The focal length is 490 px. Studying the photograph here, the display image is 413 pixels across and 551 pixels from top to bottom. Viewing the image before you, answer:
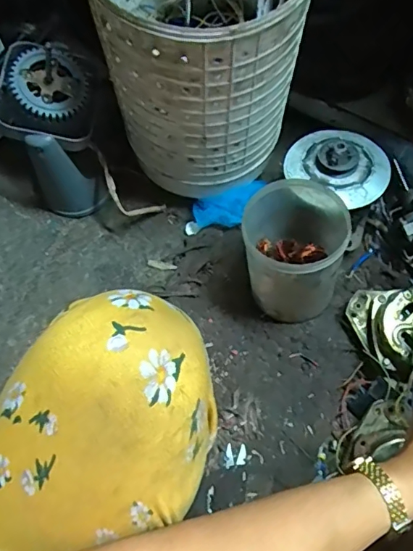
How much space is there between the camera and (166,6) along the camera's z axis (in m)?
0.684

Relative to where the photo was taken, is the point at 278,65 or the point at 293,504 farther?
the point at 278,65

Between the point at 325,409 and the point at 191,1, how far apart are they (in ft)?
1.994

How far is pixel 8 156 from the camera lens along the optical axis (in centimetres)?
83.2

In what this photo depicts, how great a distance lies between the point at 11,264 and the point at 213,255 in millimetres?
328

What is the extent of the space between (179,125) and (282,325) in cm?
32.5

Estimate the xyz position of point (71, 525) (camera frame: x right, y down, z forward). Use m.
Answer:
(-0.074, 0.137, 0.269)

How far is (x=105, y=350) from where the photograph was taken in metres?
0.267

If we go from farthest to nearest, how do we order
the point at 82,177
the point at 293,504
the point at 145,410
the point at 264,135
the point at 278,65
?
the point at 82,177
the point at 264,135
the point at 278,65
the point at 293,504
the point at 145,410

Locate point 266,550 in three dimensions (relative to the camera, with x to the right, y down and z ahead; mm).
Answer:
(37, 168, 298)

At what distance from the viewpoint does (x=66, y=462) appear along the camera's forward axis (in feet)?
0.863

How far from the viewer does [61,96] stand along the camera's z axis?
2.256ft

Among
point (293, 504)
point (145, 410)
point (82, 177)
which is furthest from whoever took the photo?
point (82, 177)

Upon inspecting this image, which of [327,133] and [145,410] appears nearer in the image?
[145,410]

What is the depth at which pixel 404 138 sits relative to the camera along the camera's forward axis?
792mm

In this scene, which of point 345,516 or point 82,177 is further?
point 82,177

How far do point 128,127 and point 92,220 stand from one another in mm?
187

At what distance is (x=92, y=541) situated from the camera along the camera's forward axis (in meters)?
0.277

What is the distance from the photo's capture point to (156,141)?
27.14 inches

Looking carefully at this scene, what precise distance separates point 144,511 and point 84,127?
1.836 ft

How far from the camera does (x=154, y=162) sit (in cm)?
74.9

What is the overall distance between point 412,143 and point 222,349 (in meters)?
0.445

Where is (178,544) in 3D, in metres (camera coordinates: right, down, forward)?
(-0.016, 0.158, 0.288)
